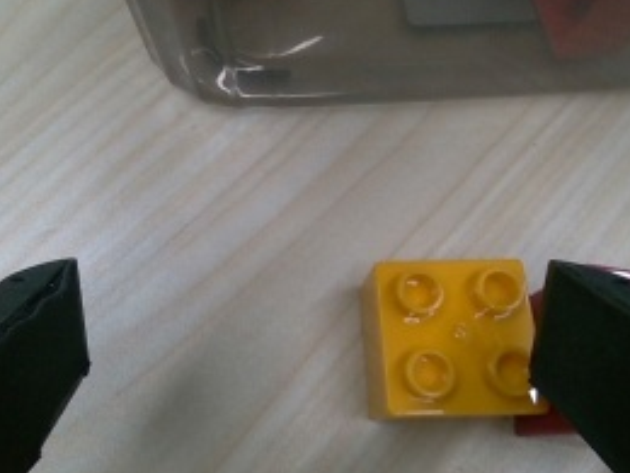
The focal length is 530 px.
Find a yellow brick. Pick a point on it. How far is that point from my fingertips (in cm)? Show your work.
Where the fingertips would meet: at (306, 294), depth ≈ 11.4 cm
Yellow brick: at (444, 309), depth ≈ 10.7 cm
Forward = object depth - fingertip depth = 10.7 - 11.4 = -0.7 cm
Right of the fingertips ≈ 2.8 cm
Down from the fingertips ≈ 0.3 cm
Distance = √(forward² + right² + down²) = √((-0.7)² + 2.8² + 0.3²) = 2.9 cm
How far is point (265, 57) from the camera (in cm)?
15.0
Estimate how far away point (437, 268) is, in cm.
10.9
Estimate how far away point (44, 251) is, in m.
0.13
